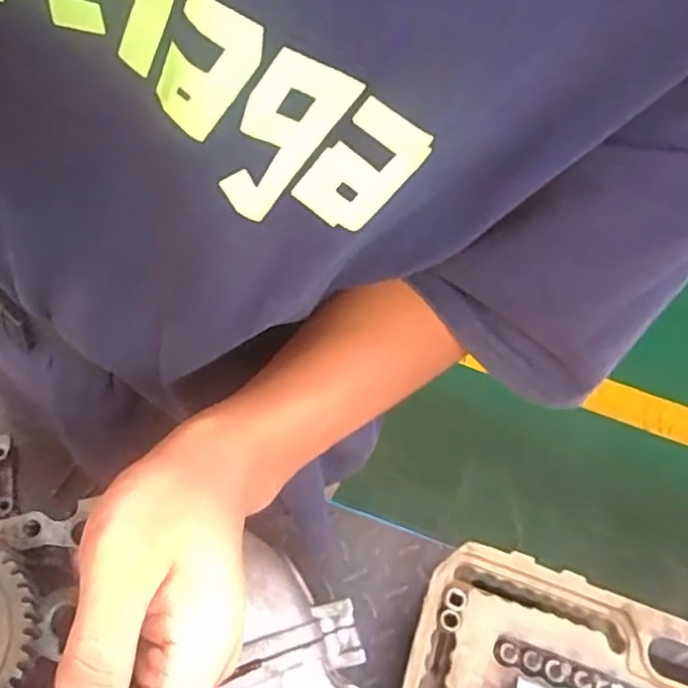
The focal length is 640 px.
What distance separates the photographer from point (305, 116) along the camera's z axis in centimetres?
21.6

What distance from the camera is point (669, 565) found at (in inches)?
52.72

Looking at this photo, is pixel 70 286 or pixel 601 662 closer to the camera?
pixel 70 286

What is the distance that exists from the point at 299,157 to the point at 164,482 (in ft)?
0.426

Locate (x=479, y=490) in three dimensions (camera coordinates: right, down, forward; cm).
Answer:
(26.7, 29.7, 133.8)

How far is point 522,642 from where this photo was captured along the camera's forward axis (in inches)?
21.41

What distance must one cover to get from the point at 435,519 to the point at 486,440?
21.7cm

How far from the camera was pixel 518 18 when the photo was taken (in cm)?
19.9

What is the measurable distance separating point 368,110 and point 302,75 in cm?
2.5

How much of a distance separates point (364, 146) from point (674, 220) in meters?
0.118

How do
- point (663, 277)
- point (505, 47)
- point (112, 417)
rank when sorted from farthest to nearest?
1. point (112, 417)
2. point (663, 277)
3. point (505, 47)

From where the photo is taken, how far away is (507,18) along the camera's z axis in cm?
19.8

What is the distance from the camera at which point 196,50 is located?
196mm

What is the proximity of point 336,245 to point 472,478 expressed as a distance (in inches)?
45.97

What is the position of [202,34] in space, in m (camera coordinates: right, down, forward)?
(-0.044, -0.095, 0.191)

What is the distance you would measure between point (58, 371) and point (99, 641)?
0.766ft

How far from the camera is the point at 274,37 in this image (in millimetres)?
194

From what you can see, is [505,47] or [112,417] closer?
[505,47]

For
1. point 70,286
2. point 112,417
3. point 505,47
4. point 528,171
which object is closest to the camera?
point 505,47

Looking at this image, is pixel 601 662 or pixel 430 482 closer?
pixel 601 662

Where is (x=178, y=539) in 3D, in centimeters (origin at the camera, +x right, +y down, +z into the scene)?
(-5.9, 6.9, 21.9)

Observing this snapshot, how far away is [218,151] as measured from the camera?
220 mm

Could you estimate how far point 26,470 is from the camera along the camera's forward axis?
59.5cm
